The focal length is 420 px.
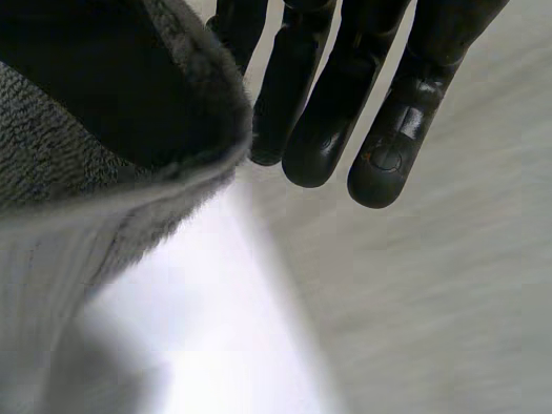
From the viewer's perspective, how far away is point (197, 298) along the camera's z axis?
429mm

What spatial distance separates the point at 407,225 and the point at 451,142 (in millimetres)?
123

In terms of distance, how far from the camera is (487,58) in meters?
0.548

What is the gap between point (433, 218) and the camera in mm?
560

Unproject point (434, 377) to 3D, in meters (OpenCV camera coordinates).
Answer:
(0.201, 0.218, 0.545)

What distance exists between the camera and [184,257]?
0.443 metres

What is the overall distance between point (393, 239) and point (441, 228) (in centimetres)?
6.1

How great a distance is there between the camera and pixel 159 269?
0.397m

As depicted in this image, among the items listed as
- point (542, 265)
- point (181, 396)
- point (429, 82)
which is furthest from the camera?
point (542, 265)

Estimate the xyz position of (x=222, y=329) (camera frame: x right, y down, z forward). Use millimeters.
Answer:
(-58, 130, 441)

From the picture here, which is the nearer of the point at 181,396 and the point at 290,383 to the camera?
the point at 181,396

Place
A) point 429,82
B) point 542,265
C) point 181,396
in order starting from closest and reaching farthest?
point 429,82, point 181,396, point 542,265

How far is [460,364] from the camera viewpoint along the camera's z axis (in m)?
0.534

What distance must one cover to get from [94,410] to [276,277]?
1.282ft

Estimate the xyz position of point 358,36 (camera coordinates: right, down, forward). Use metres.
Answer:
(0.026, -0.054, 0.131)

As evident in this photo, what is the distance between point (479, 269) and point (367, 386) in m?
0.215

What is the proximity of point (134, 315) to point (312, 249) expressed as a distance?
33.4cm

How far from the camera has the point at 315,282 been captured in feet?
2.025

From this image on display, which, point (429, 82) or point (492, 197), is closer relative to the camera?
point (429, 82)

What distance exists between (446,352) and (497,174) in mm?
233

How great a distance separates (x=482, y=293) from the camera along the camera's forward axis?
53.1cm

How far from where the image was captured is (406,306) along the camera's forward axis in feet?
1.853

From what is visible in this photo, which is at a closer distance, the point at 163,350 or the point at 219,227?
the point at 163,350
